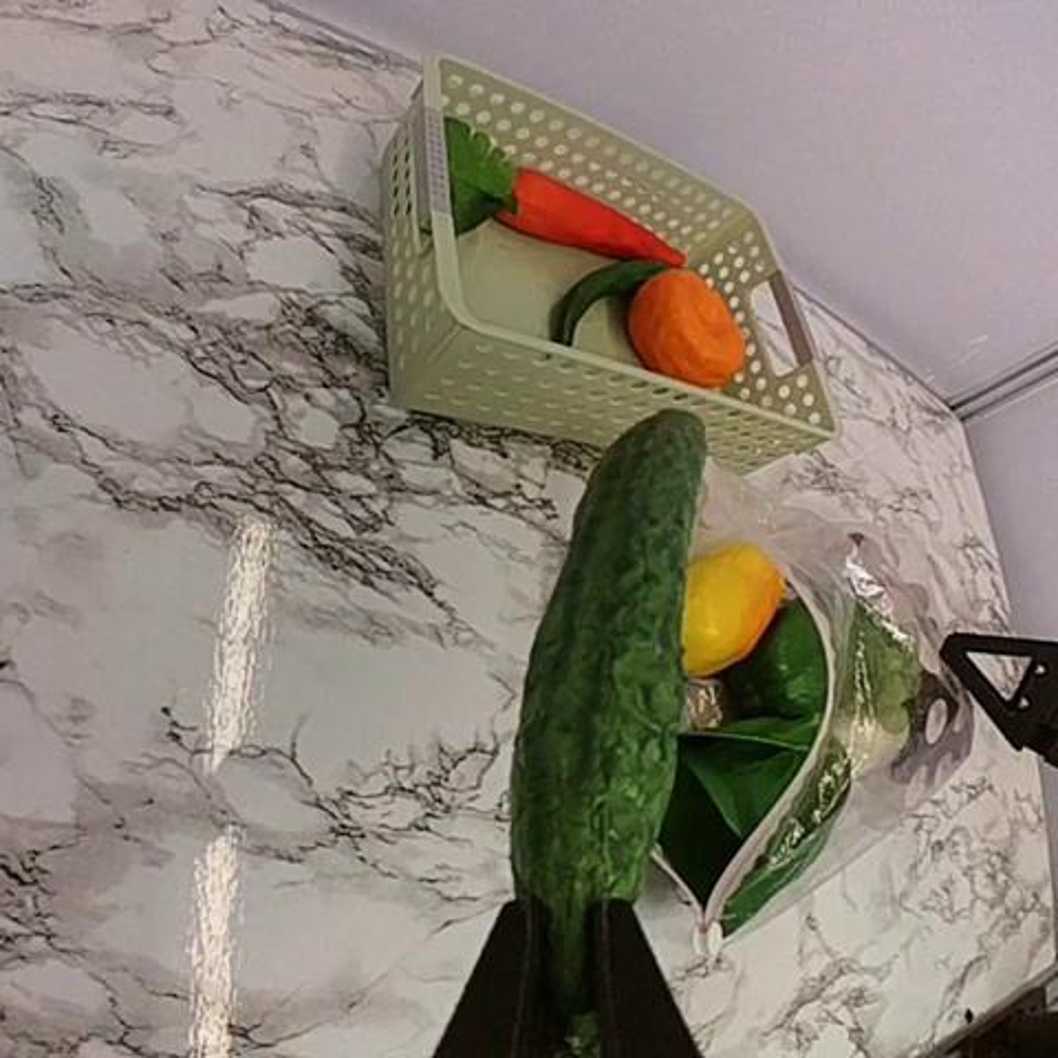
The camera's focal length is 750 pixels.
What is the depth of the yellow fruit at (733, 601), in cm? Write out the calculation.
True size ≈ 6.4 cm
Opposite edges: (733, 545), (733, 662)
Apparent size = 662 − 545 = 117 px
Depth = focal length × true size / apparent size = 750 × 6.4 / 117 = 41.0 cm
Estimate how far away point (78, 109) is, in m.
0.299
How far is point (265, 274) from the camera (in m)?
0.340
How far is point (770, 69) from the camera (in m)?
0.517
